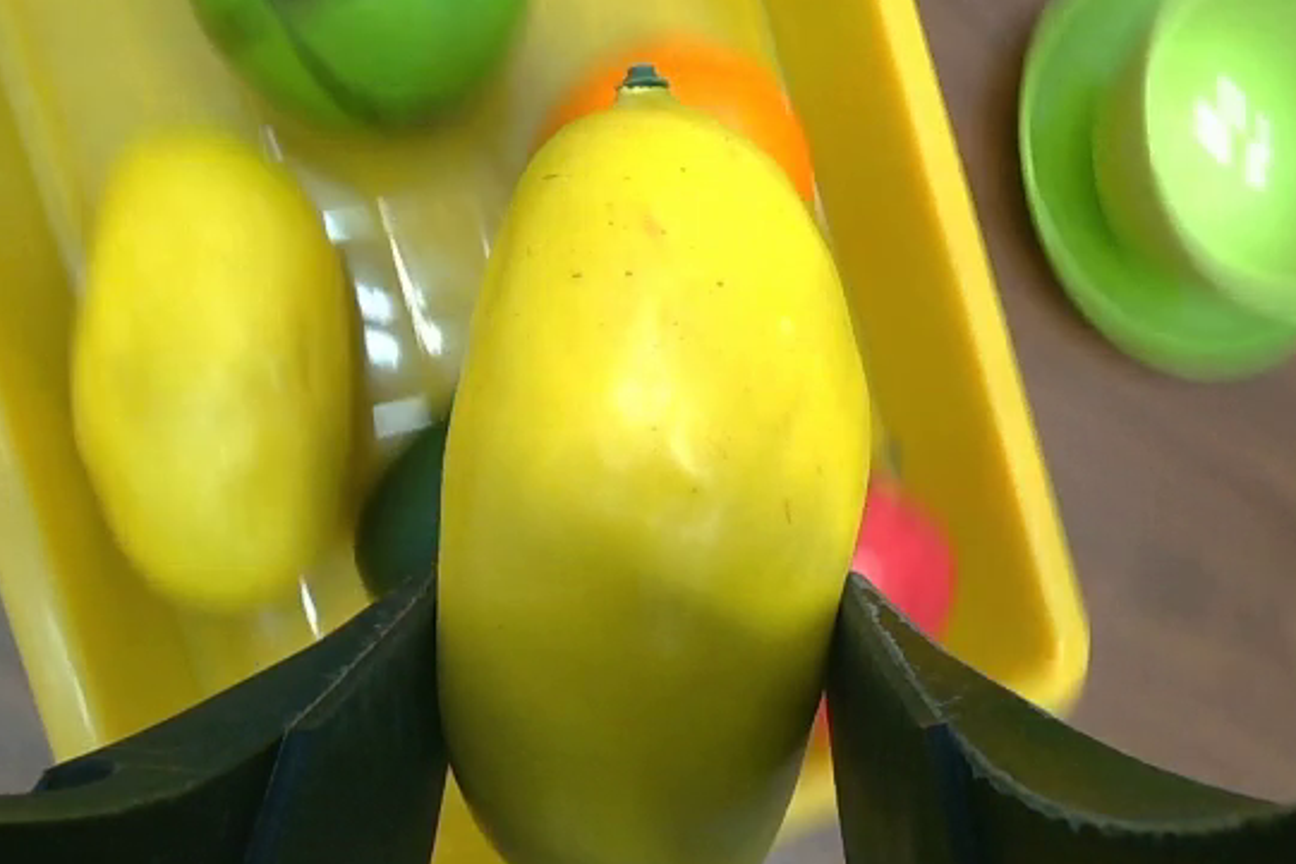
Question: Length of the yellow fruit at pixel [214, 360] (longest side)? Reply in plain English.
Answer: My estimate is 11.1 cm.

Question: Which object has the greater depth, the yellow tray at pixel [61, 46] or the yellow fruit at pixel [214, 360]? Reply in plain English.
Answer: It's the yellow tray.

